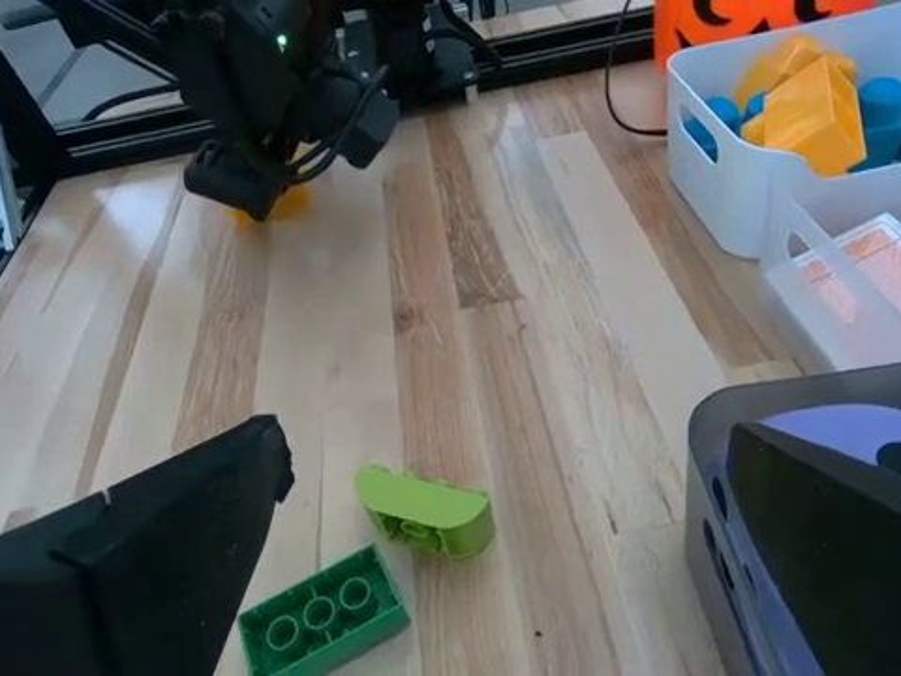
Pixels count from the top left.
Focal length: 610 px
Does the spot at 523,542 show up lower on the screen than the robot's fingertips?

yes

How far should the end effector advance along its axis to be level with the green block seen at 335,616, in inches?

3.8in

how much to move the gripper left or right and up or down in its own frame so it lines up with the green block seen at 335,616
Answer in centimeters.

left: 5.8cm, down: 13.6cm

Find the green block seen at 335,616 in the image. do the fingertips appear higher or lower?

higher

